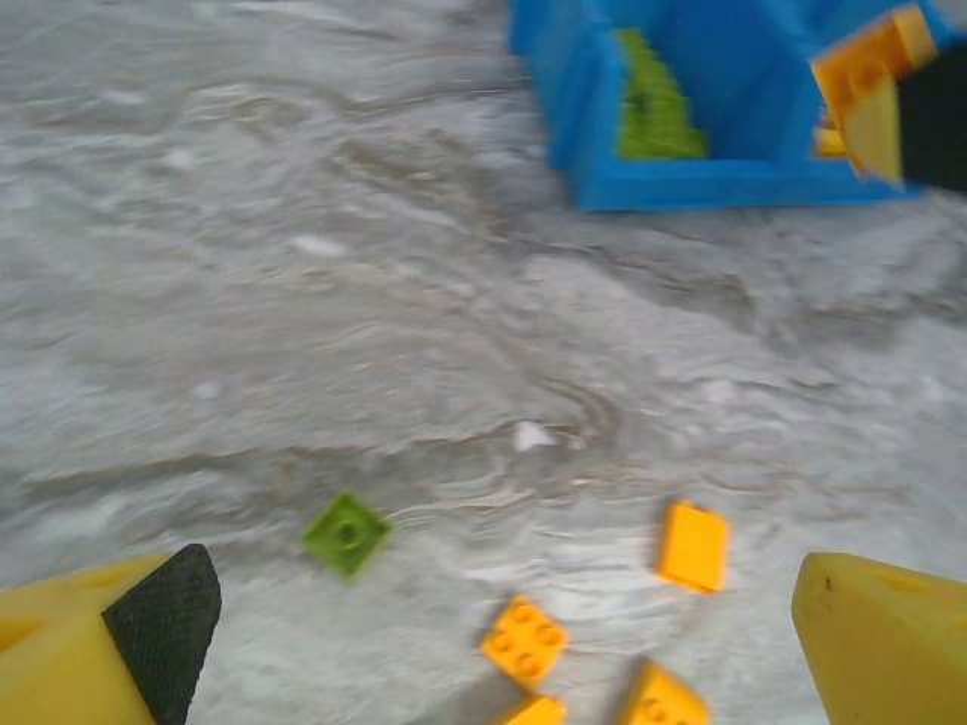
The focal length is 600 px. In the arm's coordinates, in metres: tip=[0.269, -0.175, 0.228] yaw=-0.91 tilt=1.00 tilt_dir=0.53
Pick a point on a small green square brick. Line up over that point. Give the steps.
Small green square brick: pixel (351, 532)
Spot straight below the gripper: (406, 671)
Offset right in the image ≈ -0.031 m
Offset up in the image ≈ 0.057 m
Image right, in the arm's axes = (cos(yaw), sin(yaw)) = (cos(-0.91), sin(-0.91)) = (0.614, -0.790)
Image up, in the arm's axes = (-sin(yaw), cos(yaw)) = (0.790, 0.614)
Move = offset right × image right + offset up × image up = -0.031 × (0.614, -0.790) + 0.057 × (0.790, 0.614) = (0.026, 0.059) m
New position = tip + move = (0.269, -0.175) + (0.026, 0.059) = (0.295, -0.116) m
Distance to move = √(0.026² + 0.059²) = 0.064 m
Lined up before moving (within 0.02 m)? 0.064 ≥ 0.02, so no
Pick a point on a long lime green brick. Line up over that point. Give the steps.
Long lime green brick: pixel (656, 129)
Spot straight below the gripper: (406, 671)
Offset right in the image ≈ 0.155 m
Offset up in the image ≈ 0.362 m
Image right, in the arm's axes = (cos(yaw), sin(yaw)) = (cos(-0.91), sin(-0.91)) = (0.614, -0.790)
Image up, in the arm's axes = (-sin(yaw), cos(yaw)) = (0.790, 0.614)
Move = offset right × image right + offset up × image up = 0.155 × (0.614, -0.790) + 0.362 × (0.790, 0.614) = (0.381, 0.100) m
New position = tip + move = (0.269, -0.175) + (0.381, 0.100) = (0.650, -0.075) m
Distance to move = √(0.381² + 0.100²) = 0.394 m
Lined up before moving (within 0.02 m)? 0.394 ≥ 0.02, so no
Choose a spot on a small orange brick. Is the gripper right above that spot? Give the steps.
Small orange brick: pixel (697, 535)
Spot straight below the gripper: (406, 671)
Offset right in the image ≈ 0.148 m
Offset up in the image ≈ 0.067 m
Image right, in the arm's axes = (cos(yaw), sin(yaw)) = (cos(-0.91), sin(-0.91)) = (0.614, -0.790)
Image up, in the arm's axes = (-sin(yaw), cos(yaw)) = (0.790, 0.614)
Move = offset right × image right + offset up × image up = 0.148 × (0.614, -0.790) + 0.067 × (0.790, 0.614) = (0.144, -0.076) m
New position = tip + move = (0.269, -0.175) + (0.144, -0.076) = (0.413, -0.251) m
Distance to move = √(0.144² + (-0.076)²) = 0.163 m
Lined up (within 0.02 m)? 0.163 ≥ 0.02, so no
